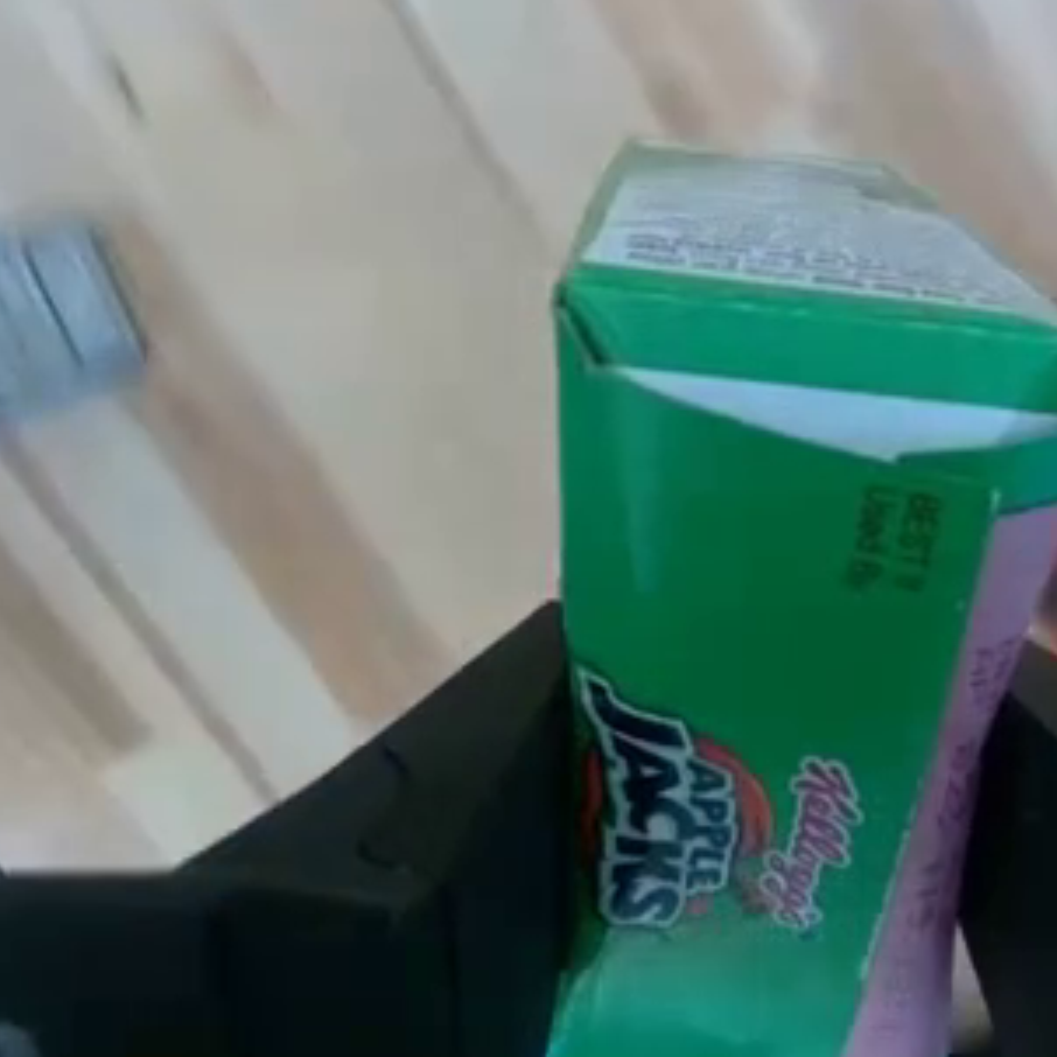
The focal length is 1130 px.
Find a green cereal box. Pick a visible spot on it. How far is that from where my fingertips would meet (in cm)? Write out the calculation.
Where the fingertips would meet: pixel (753, 651), depth ≈ 10.9 cm
Green cereal box: pixel (789, 579), depth ≈ 7.0 cm
Ahead = object depth - fingertip depth = 7.0 - 10.9 = -3.9 cm
Right of the fingertips ≈ -0.2 cm
Down from the fingertips ≈ -1.1 cm
Straight-line distance = √(ahead² + right² + down²) = √((-3.9)² + (-0.2)² + (-1.1)²) = 4.1 cm
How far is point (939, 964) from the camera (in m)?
0.088
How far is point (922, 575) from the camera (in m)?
0.069
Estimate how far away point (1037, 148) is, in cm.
30.6
